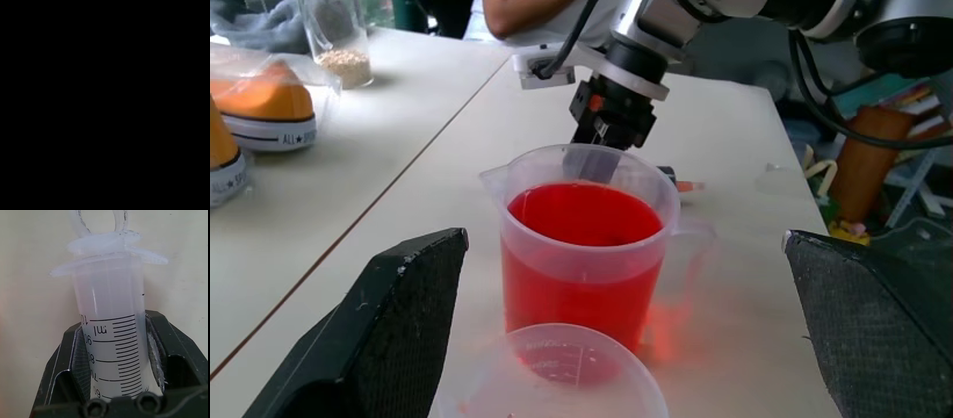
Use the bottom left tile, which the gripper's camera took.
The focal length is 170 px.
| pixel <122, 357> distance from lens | 80 mm |
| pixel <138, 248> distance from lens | 82 mm |
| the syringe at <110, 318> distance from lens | 76 mm |
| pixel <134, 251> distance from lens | 78 mm |
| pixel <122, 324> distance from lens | 77 mm |
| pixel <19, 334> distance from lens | 112 mm |
